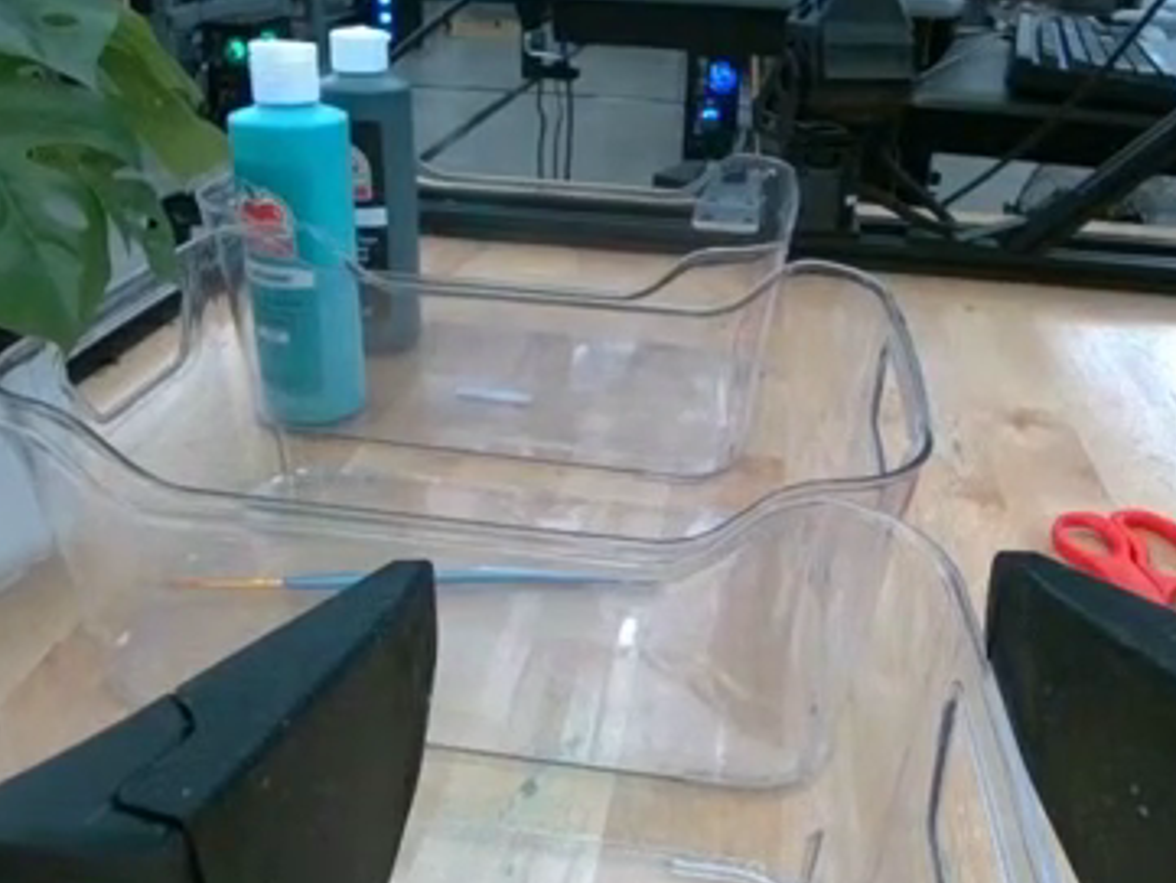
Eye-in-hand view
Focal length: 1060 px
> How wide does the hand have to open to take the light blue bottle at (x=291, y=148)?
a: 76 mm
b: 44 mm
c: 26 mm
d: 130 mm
b
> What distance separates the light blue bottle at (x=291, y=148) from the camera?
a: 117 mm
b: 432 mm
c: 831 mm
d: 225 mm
b
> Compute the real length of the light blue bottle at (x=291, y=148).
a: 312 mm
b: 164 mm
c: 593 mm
b
